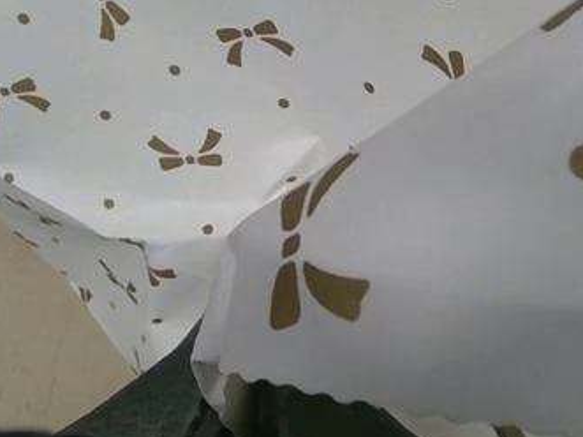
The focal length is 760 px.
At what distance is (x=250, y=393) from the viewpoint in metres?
0.092

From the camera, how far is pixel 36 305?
32.4 cm

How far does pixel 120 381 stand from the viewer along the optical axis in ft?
1.063

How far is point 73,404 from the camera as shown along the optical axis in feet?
1.084

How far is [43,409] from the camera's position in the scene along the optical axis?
1.095 feet

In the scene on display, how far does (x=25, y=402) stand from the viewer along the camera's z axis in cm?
33.4

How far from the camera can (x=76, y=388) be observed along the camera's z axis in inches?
12.93

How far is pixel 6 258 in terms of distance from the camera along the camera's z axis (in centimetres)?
32.1
